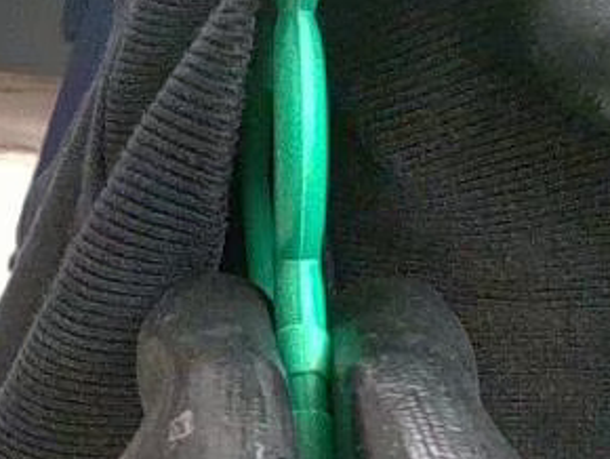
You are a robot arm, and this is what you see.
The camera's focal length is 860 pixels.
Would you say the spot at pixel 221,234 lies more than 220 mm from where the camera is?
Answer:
nope
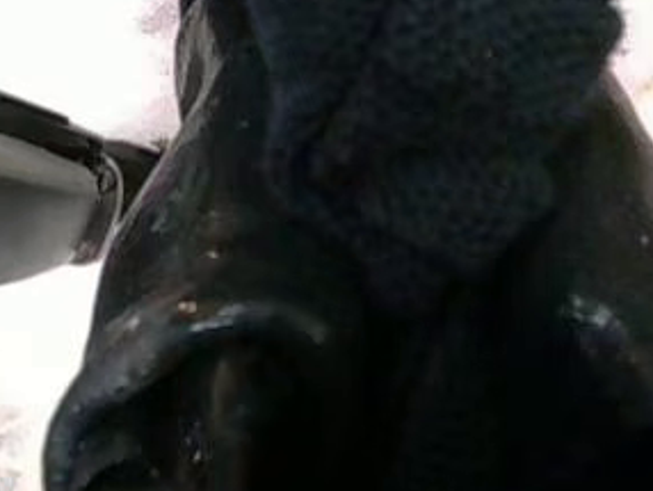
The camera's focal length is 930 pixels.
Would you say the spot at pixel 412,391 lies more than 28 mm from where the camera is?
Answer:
yep
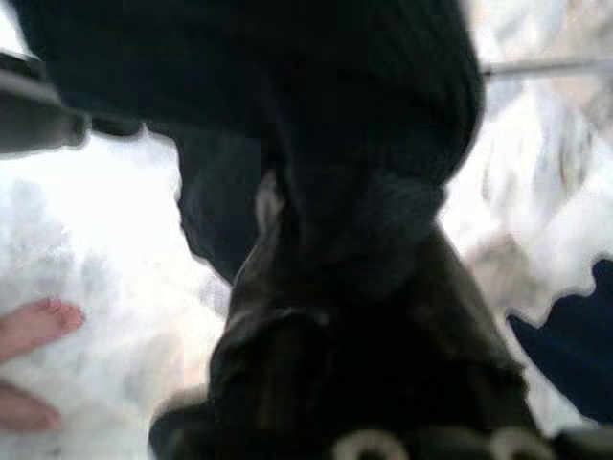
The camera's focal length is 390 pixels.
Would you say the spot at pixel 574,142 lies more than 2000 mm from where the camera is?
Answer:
nope
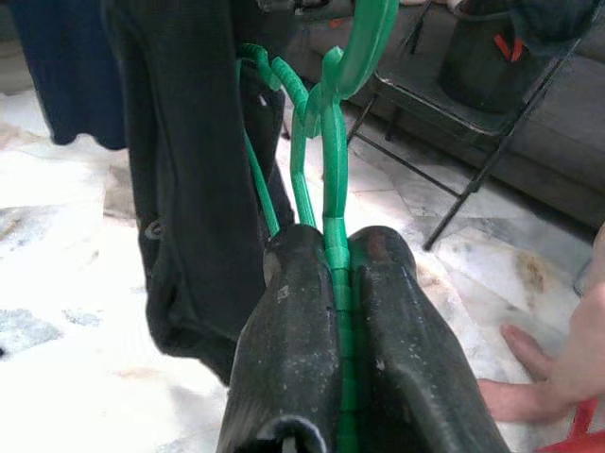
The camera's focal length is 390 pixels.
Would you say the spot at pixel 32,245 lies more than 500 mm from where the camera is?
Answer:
yep
